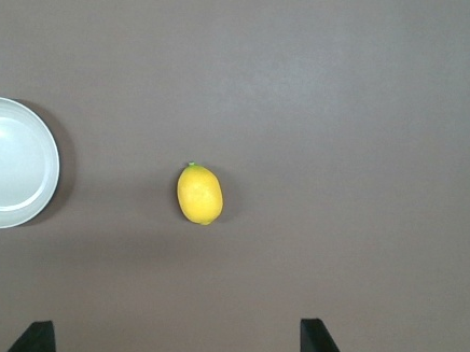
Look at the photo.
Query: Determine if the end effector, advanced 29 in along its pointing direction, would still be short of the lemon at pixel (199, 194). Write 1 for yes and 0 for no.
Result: 0
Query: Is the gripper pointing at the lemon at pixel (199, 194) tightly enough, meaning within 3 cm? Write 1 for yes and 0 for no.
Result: 1
